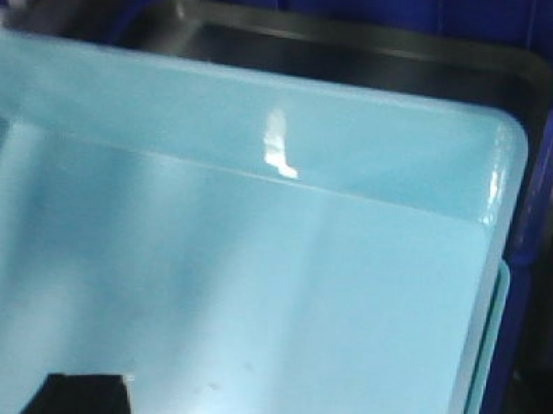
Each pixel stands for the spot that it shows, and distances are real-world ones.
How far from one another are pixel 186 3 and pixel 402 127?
1.148 ft

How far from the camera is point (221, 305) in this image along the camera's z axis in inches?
14.16

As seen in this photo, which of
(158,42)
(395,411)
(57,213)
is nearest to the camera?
(395,411)

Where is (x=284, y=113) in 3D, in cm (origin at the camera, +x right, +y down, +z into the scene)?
(0.3, -4.2, 31.1)

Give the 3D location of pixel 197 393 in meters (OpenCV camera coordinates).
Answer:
(-0.039, 0.093, 0.345)

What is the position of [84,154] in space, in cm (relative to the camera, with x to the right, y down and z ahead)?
(-11.4, -3.2, 42.4)

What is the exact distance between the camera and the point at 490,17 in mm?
484

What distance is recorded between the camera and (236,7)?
56.7 centimetres

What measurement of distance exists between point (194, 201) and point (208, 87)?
0.095 meters

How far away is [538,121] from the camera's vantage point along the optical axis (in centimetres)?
47.1

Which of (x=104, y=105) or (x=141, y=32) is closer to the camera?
(x=104, y=105)

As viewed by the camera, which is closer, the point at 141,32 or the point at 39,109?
the point at 39,109

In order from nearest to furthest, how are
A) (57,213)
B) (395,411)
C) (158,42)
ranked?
(395,411)
(57,213)
(158,42)

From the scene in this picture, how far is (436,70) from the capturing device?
50.4 cm

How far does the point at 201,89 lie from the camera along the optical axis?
1.037 ft

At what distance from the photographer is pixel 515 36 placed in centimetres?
49.1

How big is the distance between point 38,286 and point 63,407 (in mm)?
313

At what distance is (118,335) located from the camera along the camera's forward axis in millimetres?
369

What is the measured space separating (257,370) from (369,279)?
72 millimetres

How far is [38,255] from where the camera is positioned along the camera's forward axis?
401mm

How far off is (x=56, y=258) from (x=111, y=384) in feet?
1.013

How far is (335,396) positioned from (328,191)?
10.9 cm
